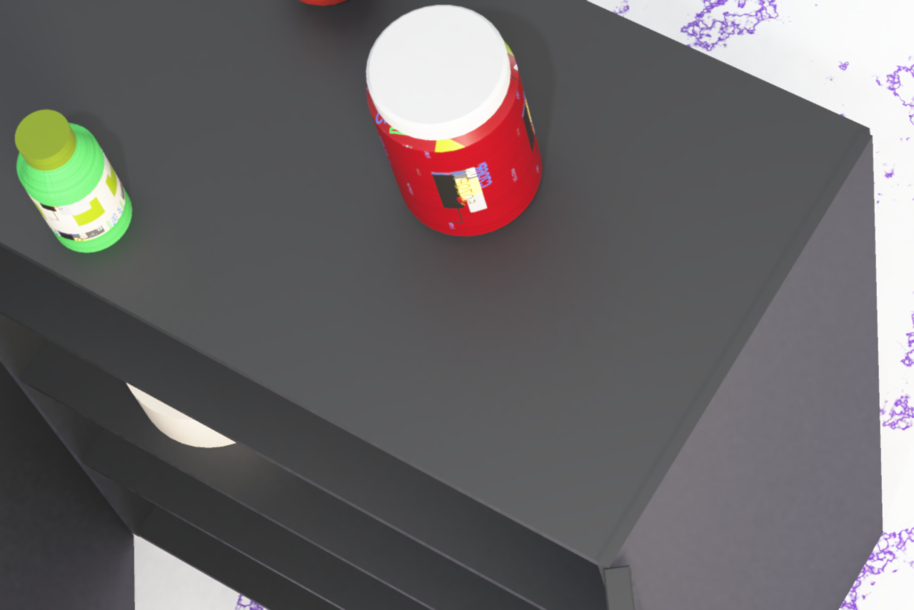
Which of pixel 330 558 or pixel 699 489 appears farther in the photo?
pixel 330 558

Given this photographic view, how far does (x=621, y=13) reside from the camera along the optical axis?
2221 millimetres

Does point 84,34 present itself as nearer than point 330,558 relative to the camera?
Yes

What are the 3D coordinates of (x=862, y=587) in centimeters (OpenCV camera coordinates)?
(30.3, 21.1, 198.0)

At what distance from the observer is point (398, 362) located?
4.659 feet

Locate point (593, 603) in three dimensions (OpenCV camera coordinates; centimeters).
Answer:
(7.7, 17.0, 151.0)

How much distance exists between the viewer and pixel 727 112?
1.453 meters

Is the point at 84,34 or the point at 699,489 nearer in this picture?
the point at 699,489

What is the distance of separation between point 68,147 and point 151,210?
0.308 ft

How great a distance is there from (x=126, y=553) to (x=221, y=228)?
64.0 cm

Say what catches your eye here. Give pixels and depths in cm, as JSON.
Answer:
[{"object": "jar", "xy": [453, 120], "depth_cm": 133.6}]

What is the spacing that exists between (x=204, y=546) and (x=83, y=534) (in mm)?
155

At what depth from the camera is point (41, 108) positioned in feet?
4.997

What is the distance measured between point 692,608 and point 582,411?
218mm

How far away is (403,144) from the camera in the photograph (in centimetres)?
135.7

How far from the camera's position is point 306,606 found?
2.034m

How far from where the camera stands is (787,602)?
1796mm

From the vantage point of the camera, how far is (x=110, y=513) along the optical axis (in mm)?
2021
